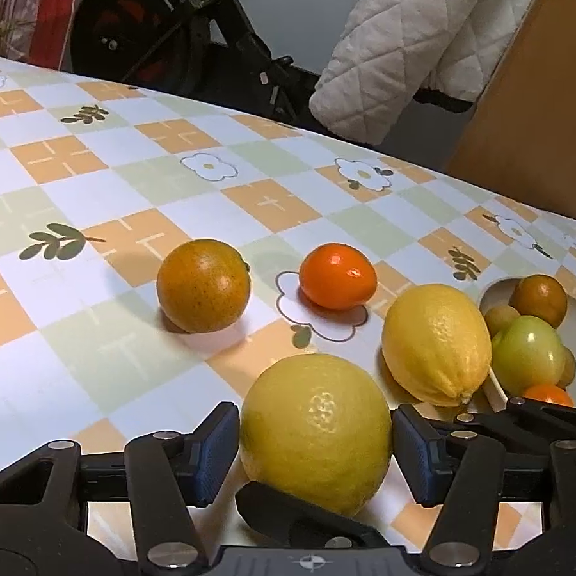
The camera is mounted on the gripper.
Q1. If one person said the mandarin at <337, 274> is left of the green tomato at <527, 355> and another said the green tomato at <527, 355> is left of the mandarin at <337, 274>, which claim would be wrong, the second claim or the first claim?
A1. The second claim.

Q2. If this shot were displayed unmirrored, unlike a selfie preview, is the mandarin at <337, 274> on the right or left of the green tomato at <527, 355>?
A2. Left.

